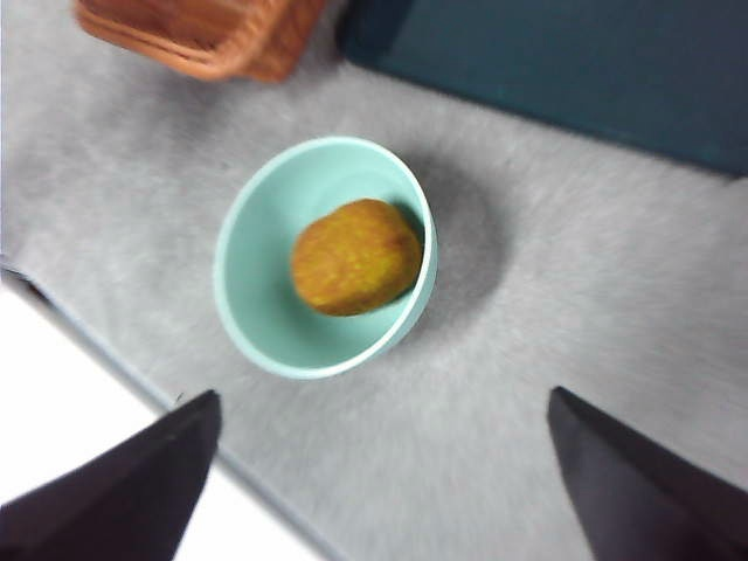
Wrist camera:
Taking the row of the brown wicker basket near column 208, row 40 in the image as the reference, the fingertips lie below it.
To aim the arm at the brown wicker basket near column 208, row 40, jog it 130mm left and 95mm up.
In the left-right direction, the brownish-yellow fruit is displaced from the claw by 14mm left.
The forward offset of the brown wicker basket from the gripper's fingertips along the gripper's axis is 327mm.
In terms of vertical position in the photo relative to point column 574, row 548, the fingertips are further up.
